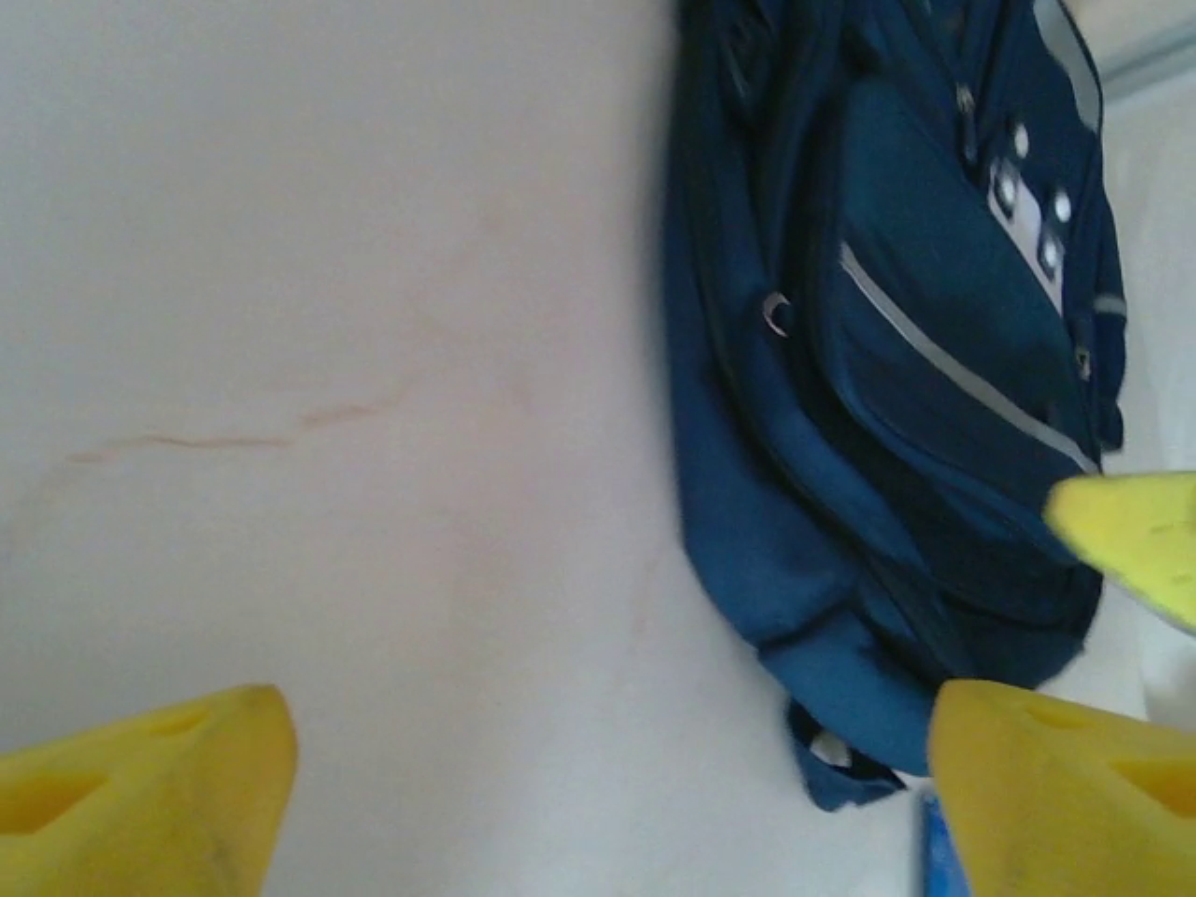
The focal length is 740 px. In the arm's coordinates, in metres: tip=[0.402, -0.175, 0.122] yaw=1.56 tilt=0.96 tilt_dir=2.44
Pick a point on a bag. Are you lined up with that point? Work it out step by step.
Bag: pixel (894, 307)
Where the gripper would land if it went straight down: (311, 680)
Gap right in the picture ~ 0.190 m
Gap up in the picture ~ 0.128 m
Picture right, in the arm's axes = (cos(yaw), sin(yaw)) = (cos(1.56), sin(1.56)) = (0.011, 1.000)
Picture up, in the arm's axes = (-sin(yaw), cos(yaw)) = (-1.000, 0.011)
Move = gap right * picture right + gap up * picture up = 0.190 * (0.011, 1.000) + 0.128 * (-1.000, 0.011) = (-0.126, 0.191) m
Goal = tip + move = (0.402, -0.175) + (-0.126, 0.191) = (0.276, 0.016) m
Distance to move = sqrt((-0.126)**2 + 0.191**2) = 0.229 m
Lined up (within 0.02 m)? 0.229 >= 0.02, so no
